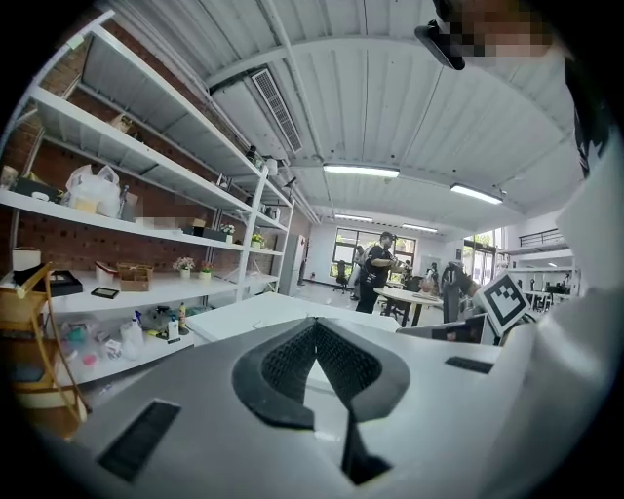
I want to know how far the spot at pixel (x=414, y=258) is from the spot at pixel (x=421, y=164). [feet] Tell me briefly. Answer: About 11.8 feet.
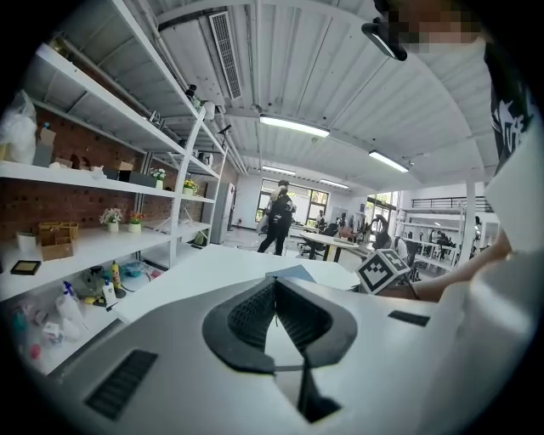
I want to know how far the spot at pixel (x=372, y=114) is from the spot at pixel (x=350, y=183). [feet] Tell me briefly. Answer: About 10.2 feet.
